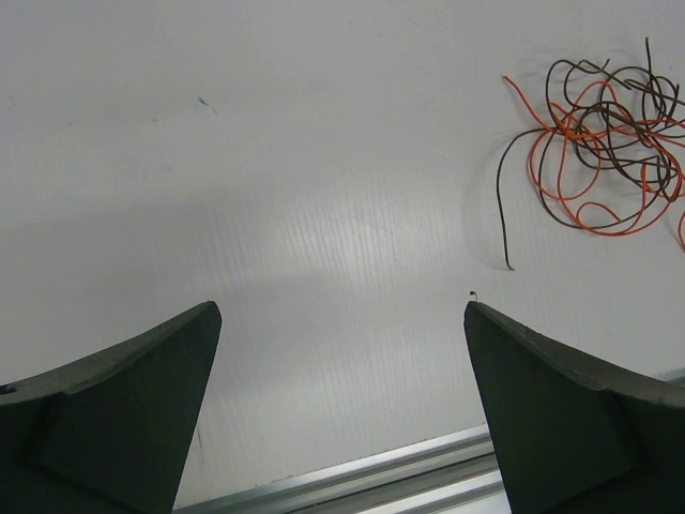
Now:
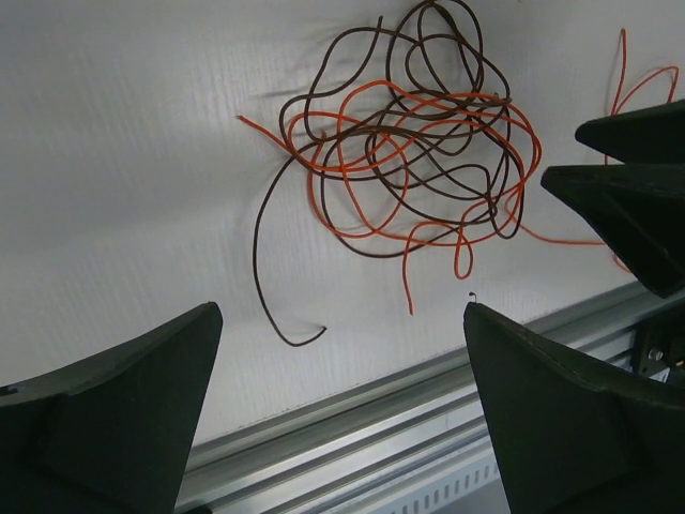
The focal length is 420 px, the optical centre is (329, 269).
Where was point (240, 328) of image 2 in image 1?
[387, 359]
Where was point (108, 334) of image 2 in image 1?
[298, 354]
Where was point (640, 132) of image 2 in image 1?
out of view
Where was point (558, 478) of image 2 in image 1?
on the gripper
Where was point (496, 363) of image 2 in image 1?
on the gripper
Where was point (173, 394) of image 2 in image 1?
on the gripper
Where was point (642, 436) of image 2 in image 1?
on the gripper
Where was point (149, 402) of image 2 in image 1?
on the gripper
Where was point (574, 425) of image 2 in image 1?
on the gripper
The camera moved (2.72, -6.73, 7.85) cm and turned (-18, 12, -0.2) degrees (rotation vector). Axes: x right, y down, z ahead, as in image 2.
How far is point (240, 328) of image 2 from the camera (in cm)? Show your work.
Match in image 1: (387, 359)
Lens distortion: small
Without the rotation = (387, 359) rotated by (18, -12, 0.2) degrees = (298, 225)
Disparity in y = 225 - 328 = -103 px
Pixels from centre = 225 - 269 = -44 px
Depth = (focal length · move down - pixels from centre · move ahead) / disparity = (420 · (-6.73) - (-44) · 7.85) / (-103) = (-2826.6 - (-345.4)) / (-103) = -2481.2 / (-103) = 24.1 cm
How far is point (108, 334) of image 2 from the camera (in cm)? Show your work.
Match in image 1: (298, 354)
Lens distortion: small
Without the rotation = (298, 354) rotated by (18, -12, 0.2) degrees = (207, 221)
Disparity in y = 221 - 334 = -113 px
Pixels from centre = 221 - 269 = -48 px
Depth = (focal length · move down - pixels from centre · move ahead) / disparity = (420 · (-6.73) - (-48) · 7.85) / (-113) = (-2826.6 - (-376.8)) / (-113) = -2449.8 / (-113) = 21.7 cm
